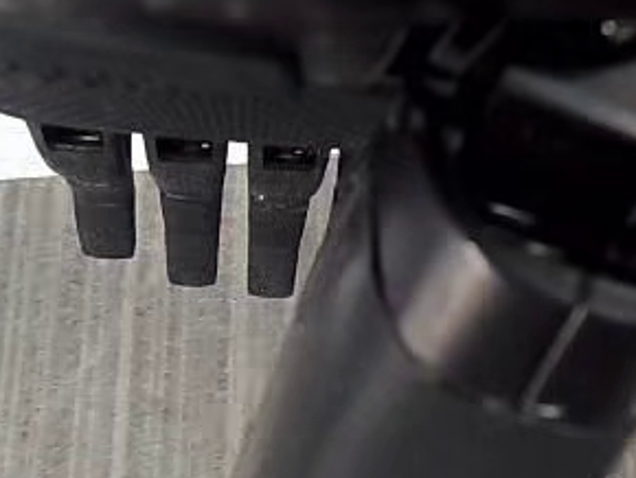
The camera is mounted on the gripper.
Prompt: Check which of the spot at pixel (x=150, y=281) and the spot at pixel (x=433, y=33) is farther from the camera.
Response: The spot at pixel (x=150, y=281) is the more distant one.

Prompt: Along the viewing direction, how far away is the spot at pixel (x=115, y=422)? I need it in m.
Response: Depth: 0.64 meters.

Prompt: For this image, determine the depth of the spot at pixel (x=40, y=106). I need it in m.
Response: 0.08 meters from the camera.

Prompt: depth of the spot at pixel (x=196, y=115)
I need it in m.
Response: I'd say 0.07 meters.

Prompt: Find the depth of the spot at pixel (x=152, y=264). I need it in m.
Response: About 0.68 meters from the camera.

